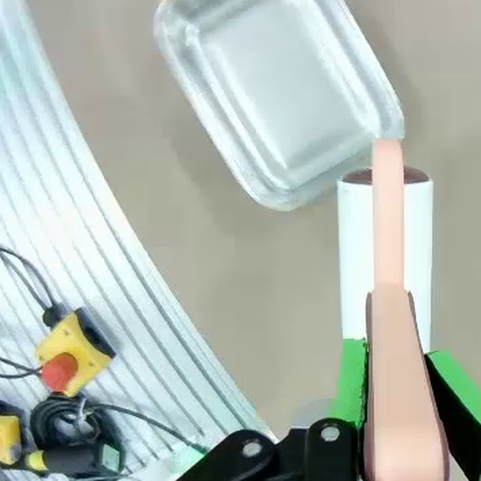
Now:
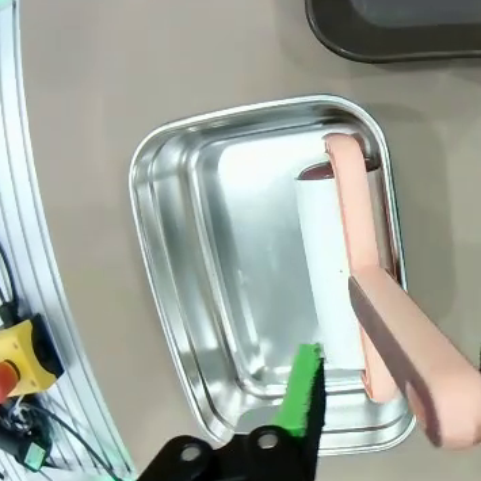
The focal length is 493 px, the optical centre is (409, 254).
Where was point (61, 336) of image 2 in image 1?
[106, 322]
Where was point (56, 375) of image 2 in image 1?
[109, 356]
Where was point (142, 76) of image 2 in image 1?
[147, 12]
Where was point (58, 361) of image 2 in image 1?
[108, 345]
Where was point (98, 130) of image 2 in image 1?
[122, 60]
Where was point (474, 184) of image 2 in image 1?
out of view
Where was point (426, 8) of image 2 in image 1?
out of view
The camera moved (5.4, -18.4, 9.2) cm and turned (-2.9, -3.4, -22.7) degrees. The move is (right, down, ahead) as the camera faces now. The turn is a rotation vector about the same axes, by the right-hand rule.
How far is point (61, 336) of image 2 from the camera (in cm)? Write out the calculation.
In image 1: (106, 322)
Lens distortion: too large to triangulate
Depth ≈ 45.7 cm
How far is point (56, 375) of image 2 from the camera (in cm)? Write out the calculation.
In image 1: (109, 356)
Lens distortion: too large to triangulate
Depth ≈ 44.9 cm
